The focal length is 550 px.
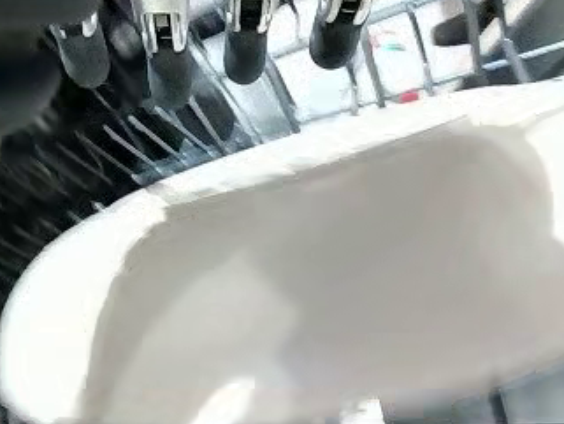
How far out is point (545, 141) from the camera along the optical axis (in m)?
0.148

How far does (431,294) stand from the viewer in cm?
15.0

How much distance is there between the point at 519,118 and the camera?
148mm

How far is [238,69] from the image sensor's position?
6.66 inches

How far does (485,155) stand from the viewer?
5.86 inches

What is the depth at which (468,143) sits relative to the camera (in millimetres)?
149

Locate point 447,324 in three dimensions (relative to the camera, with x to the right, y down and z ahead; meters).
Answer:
(0.039, 0.027, 0.146)

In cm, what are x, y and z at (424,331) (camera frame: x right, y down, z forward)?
(3.4, 2.9, 14.6)

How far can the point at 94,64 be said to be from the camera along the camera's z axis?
16.9cm

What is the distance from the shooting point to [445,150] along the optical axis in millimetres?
151

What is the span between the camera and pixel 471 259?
0.150 meters
